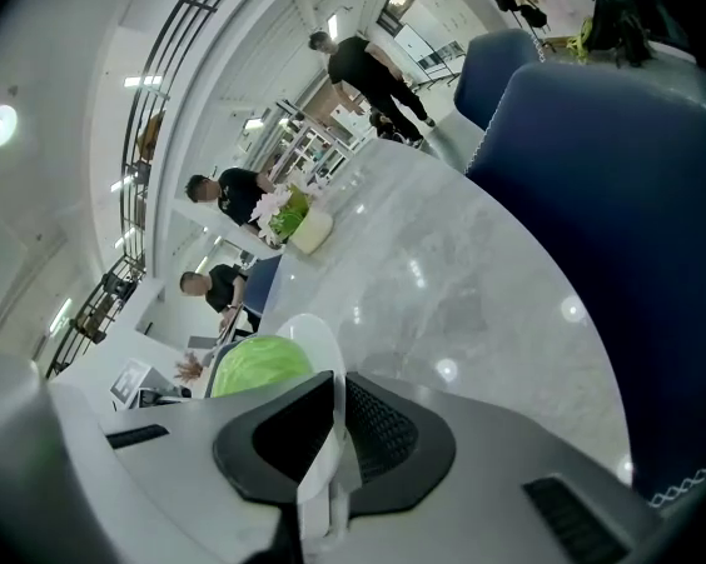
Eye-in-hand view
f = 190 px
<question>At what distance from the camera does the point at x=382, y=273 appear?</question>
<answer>0.250 meters or so.</answer>
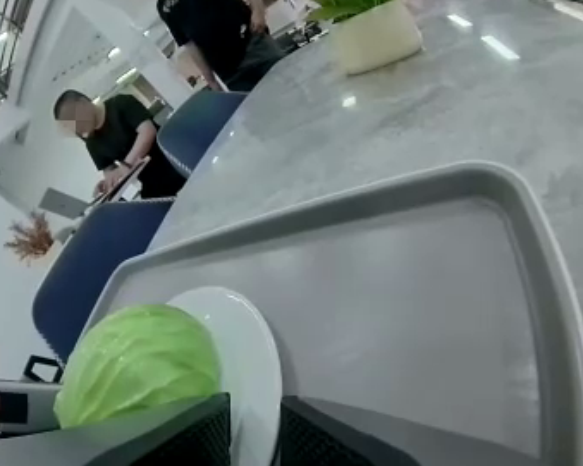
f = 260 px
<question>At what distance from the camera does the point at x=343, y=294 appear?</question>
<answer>0.137 meters or so.</answer>
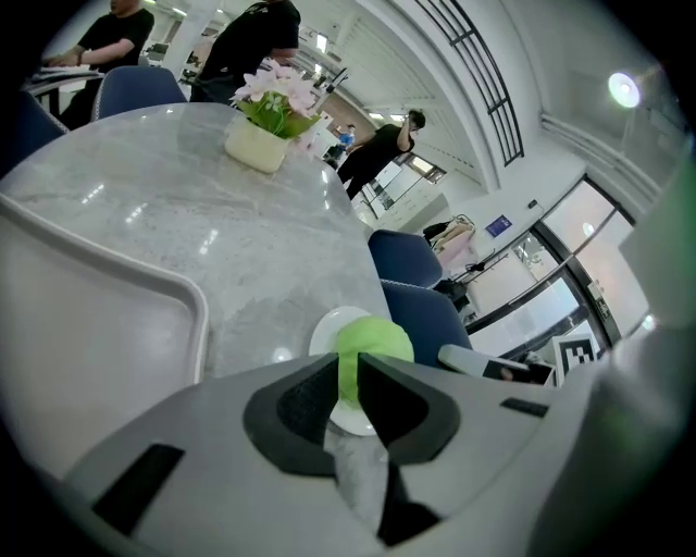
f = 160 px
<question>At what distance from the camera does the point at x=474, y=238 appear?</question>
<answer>2.541 meters or so.</answer>
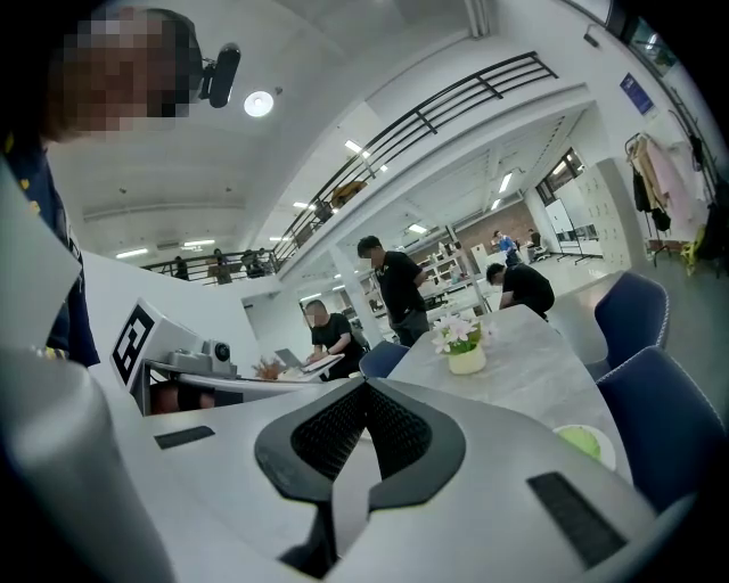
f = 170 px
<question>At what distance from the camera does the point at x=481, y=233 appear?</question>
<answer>4.768 meters or so.</answer>
